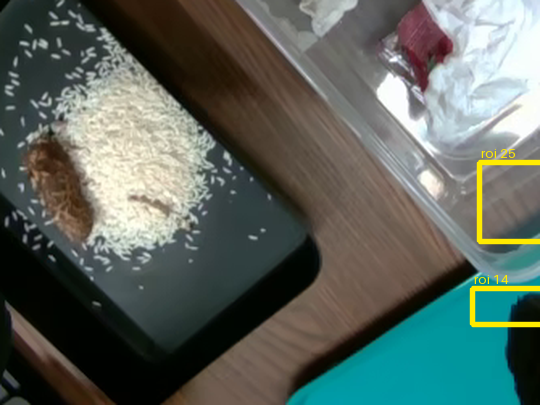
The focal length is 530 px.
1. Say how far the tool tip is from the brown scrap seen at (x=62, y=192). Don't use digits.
twenty-eight centimetres
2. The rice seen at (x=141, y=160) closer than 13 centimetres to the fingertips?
no
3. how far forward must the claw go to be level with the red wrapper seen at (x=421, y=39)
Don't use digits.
twenty centimetres
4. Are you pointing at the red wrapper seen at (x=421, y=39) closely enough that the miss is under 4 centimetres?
no
